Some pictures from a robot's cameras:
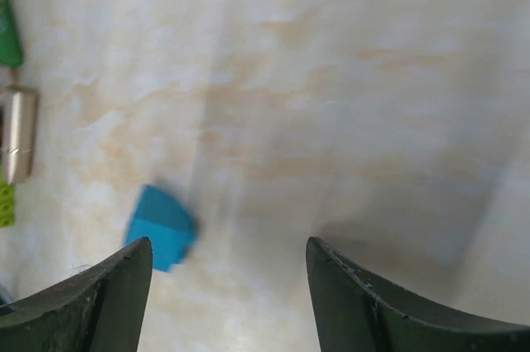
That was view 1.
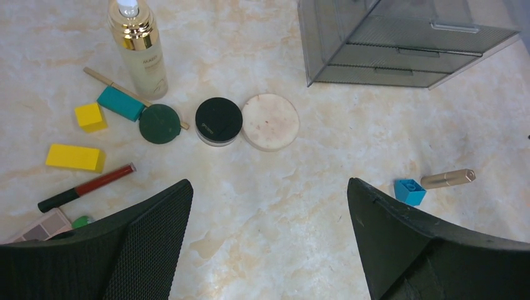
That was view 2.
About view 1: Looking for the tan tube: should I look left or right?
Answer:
Left
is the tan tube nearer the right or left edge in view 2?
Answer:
Right
